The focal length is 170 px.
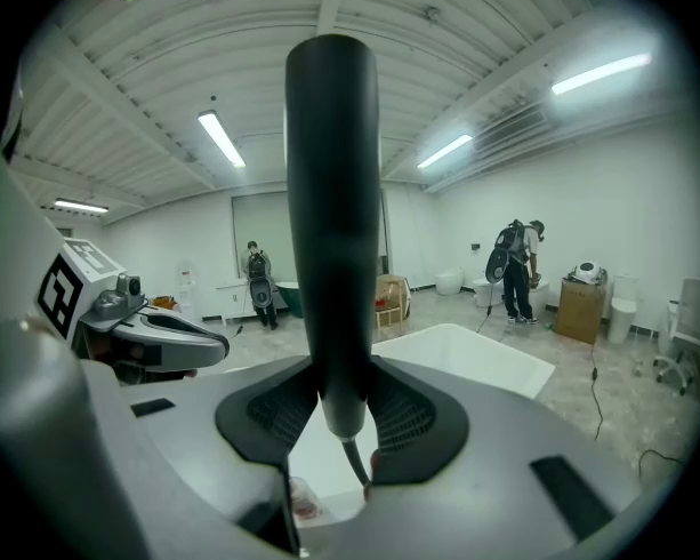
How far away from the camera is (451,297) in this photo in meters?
3.605

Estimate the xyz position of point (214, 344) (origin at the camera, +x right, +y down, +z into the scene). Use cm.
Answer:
(-13.0, 6.4, 13.5)

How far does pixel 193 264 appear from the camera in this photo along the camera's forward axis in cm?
312.7

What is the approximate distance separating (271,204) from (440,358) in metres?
4.150

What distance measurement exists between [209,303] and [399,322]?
13.436 feet

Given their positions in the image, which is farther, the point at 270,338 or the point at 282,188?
the point at 282,188

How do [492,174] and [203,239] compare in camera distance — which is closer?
[492,174]

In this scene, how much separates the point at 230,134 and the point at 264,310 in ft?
9.802

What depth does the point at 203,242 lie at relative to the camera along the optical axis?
3160mm

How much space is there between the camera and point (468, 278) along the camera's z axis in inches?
149.11

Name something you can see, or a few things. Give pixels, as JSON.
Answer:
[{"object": "thin black hose", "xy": [350, 457]}]

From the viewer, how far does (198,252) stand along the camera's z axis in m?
3.135

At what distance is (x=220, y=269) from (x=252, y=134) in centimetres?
285.7

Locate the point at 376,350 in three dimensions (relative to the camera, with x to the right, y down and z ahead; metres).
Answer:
(0.160, 0.428, 1.009)

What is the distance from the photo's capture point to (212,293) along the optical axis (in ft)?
10.957

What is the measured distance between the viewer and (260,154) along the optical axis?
2.404m

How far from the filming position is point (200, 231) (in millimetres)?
3106

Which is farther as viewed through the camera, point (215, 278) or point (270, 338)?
point (215, 278)
